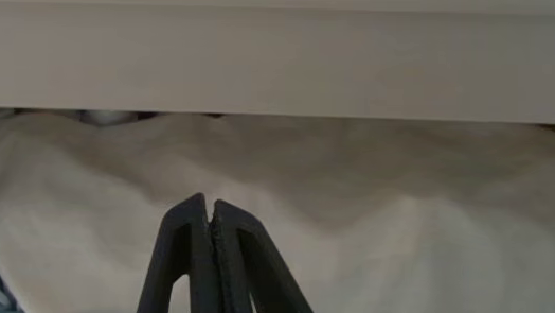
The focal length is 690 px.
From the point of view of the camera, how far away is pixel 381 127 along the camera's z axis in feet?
2.87

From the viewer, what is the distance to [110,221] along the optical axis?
78.4 cm

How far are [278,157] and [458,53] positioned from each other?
12.20 inches

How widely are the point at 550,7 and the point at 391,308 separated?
38.1 cm

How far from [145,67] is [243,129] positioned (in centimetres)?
31.8

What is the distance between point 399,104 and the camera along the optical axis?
22.75 inches

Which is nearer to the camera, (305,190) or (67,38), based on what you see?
(67,38)

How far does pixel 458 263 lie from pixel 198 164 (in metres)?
0.31

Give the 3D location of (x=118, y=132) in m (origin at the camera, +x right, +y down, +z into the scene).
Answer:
(-0.198, -0.032, 0.843)

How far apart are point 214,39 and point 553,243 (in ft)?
1.66

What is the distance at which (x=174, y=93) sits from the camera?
55.3 cm

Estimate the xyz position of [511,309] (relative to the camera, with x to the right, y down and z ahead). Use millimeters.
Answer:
(266, 178, 839)

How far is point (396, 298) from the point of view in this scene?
2.607 feet

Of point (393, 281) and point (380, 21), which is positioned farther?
point (393, 281)

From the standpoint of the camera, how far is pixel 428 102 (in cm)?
57.8

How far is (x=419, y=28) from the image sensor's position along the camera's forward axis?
21.22 inches

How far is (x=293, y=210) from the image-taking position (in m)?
0.78

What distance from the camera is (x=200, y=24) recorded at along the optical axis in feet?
1.71

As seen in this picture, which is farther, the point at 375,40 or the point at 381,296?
the point at 381,296

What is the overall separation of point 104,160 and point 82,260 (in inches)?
4.93

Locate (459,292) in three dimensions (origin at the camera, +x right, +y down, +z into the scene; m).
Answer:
(0.201, 0.154, 0.813)
